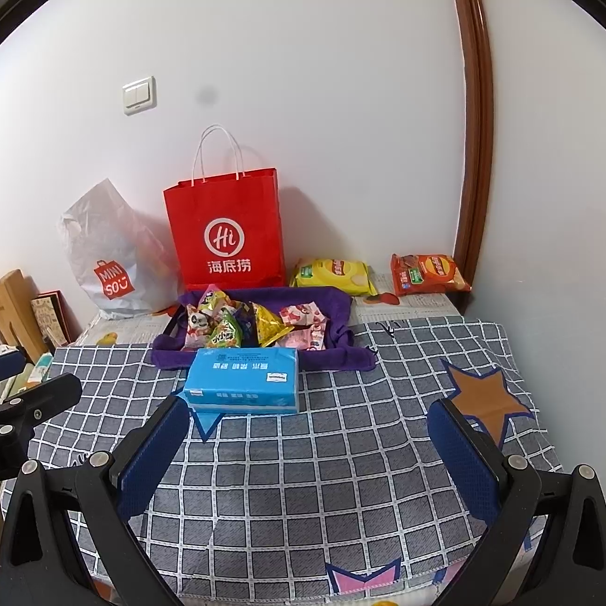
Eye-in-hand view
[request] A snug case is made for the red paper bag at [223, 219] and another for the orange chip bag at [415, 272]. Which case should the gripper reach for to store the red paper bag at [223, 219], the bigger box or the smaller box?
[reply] the bigger box
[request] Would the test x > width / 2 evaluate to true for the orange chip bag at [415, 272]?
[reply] yes
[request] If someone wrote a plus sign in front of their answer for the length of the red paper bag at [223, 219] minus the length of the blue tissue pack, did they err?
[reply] no
